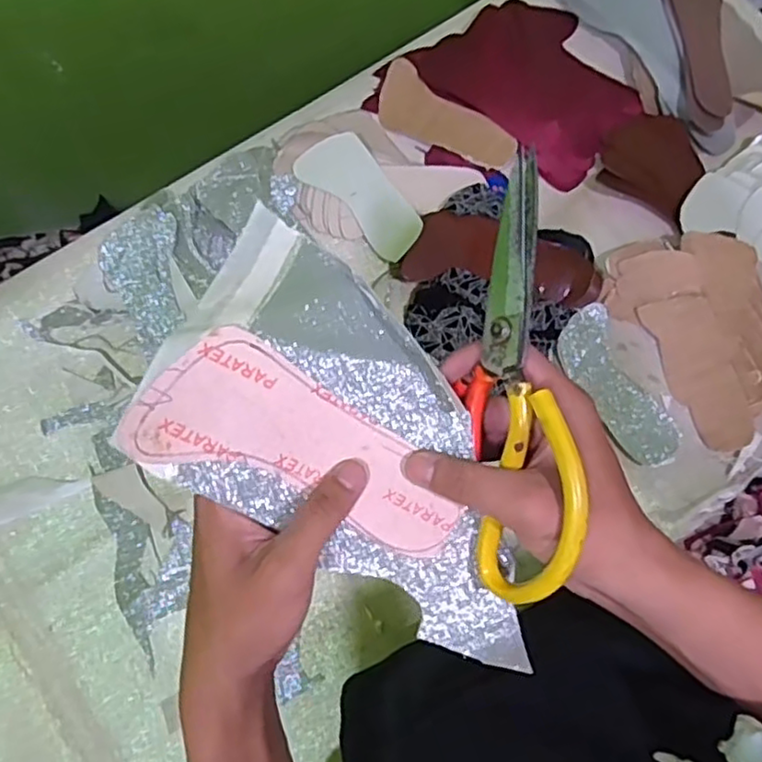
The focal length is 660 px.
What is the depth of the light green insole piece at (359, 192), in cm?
69.4
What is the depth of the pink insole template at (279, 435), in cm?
31.6
